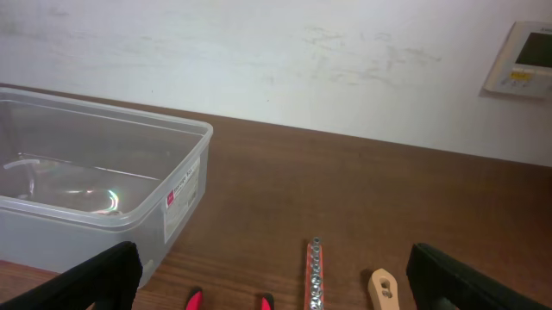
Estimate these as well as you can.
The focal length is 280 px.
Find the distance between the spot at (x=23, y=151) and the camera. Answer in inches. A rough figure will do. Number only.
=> 16
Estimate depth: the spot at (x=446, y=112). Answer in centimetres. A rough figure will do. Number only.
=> 57
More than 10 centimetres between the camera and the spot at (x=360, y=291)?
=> yes
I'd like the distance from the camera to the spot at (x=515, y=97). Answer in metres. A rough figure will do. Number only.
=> 0.54
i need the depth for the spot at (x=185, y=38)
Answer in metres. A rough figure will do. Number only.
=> 0.57
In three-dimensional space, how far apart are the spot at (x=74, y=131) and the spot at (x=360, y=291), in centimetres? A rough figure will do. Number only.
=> 41
